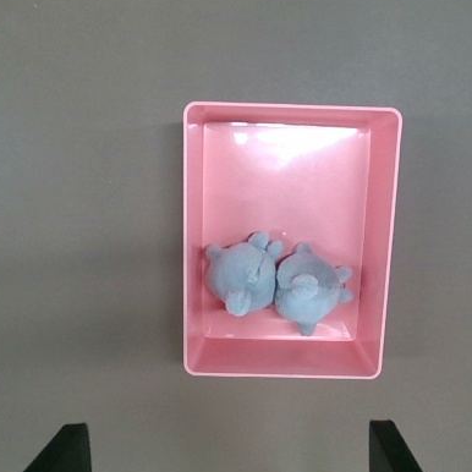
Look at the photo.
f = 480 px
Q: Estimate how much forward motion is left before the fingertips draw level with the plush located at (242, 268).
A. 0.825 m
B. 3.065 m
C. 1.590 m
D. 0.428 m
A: D
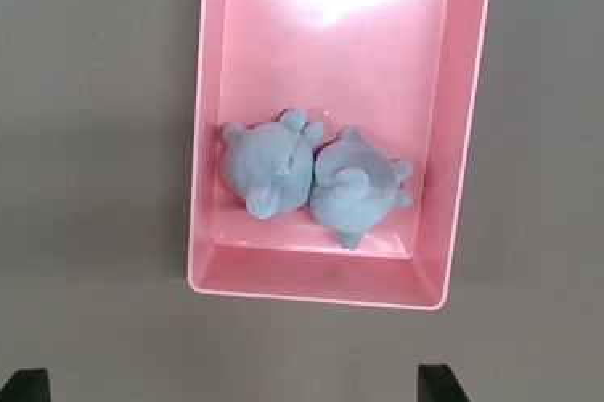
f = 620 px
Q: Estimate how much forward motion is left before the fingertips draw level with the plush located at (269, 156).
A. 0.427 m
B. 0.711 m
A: A
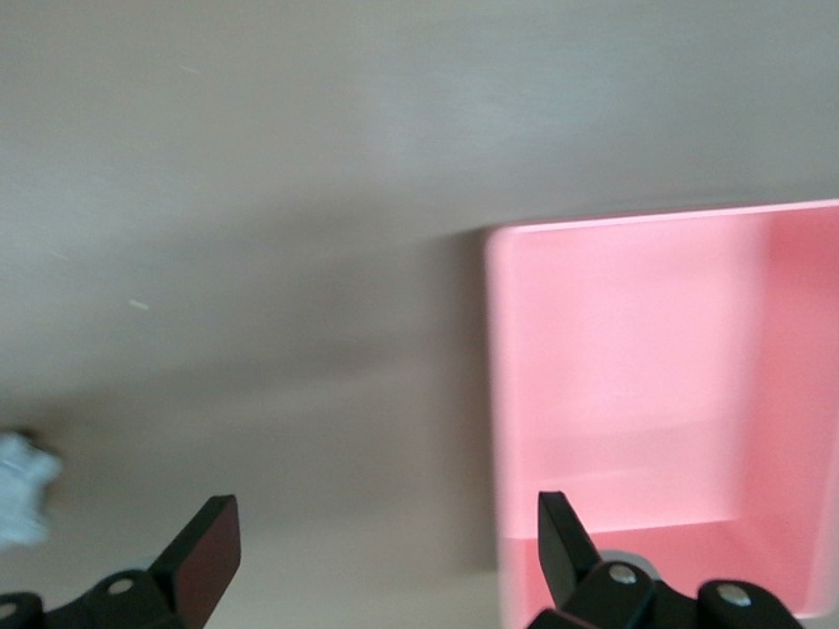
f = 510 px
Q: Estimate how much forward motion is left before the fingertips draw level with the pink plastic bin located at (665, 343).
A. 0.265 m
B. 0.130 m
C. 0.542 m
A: A
